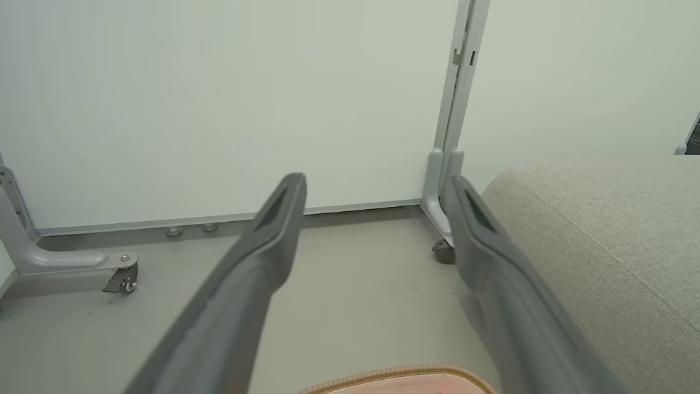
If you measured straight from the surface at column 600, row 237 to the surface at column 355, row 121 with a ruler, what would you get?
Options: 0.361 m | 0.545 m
0.545 m
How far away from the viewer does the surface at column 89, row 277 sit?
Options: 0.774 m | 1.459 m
0.774 m
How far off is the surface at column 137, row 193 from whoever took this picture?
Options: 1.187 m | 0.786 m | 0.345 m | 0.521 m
0.786 m
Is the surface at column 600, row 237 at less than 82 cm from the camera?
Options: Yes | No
Yes
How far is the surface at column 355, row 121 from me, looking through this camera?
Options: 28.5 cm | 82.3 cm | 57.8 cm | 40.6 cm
82.3 cm
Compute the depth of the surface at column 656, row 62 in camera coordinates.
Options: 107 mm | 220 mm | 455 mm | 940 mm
940 mm
